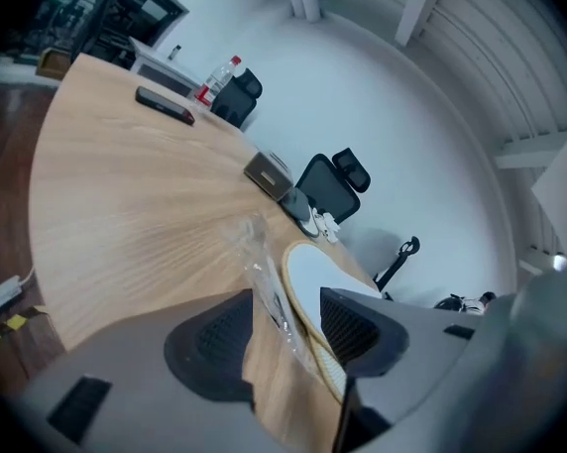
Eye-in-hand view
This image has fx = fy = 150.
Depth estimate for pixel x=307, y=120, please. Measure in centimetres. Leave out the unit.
133.2
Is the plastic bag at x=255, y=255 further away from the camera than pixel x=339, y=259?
No.
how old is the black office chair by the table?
can't tell from a photo
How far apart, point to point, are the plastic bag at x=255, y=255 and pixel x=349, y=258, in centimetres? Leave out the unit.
58.5
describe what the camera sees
A tilted wide-angle view past dark gripper fingers of a light wood table holding a phone, a bottle with a red cap, a clear plastic bag and some white pieces with tan edges, with black office chairs and a pale wall behind.
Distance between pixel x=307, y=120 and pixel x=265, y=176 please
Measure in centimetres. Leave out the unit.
141.4
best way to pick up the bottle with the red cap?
grip it gently around the body, keep it upright
